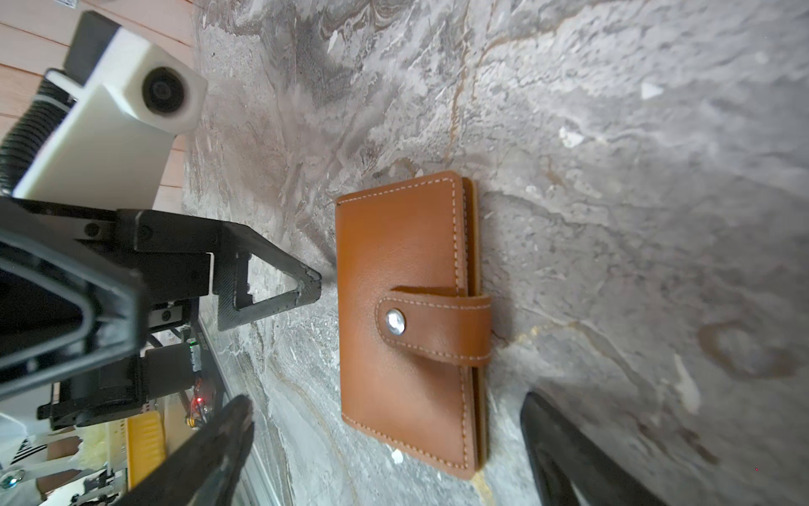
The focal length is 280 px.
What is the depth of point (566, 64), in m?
0.09
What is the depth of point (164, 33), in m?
0.51
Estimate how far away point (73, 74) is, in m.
0.12
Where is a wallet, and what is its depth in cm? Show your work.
Location: (414, 306)
Edges: (410, 180), (418, 458)
Size in pixels = √((418 − 410)² + (458 − 180)²) = 278 px
Real size ≈ 10.3 cm
Distance from the camera = focal length × real size ÷ size in pixels = 280 × 10.3 ÷ 278 = 10.4 cm
